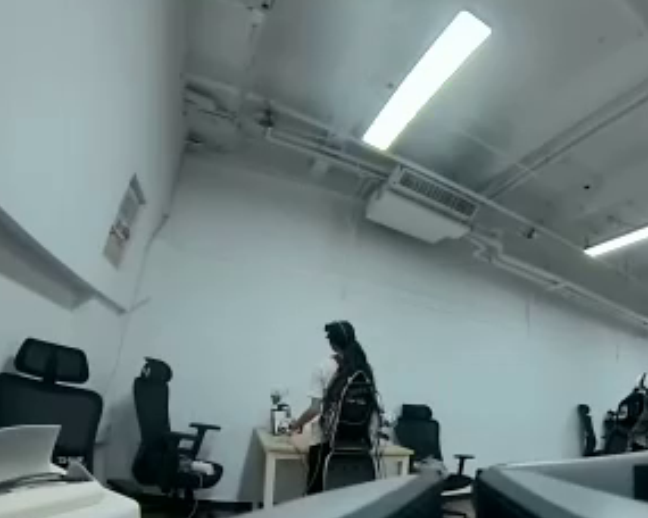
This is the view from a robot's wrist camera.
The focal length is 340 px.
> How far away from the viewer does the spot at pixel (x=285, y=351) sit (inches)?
133.5 inches.
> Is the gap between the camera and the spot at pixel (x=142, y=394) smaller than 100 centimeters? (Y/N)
N.
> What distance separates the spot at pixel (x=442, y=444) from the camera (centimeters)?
347.8 centimeters.
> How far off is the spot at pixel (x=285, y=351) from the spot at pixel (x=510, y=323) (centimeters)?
308.8 centimeters.
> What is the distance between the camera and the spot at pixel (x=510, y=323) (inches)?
167.1 inches.
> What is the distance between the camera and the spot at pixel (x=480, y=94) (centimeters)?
259.6 centimeters.
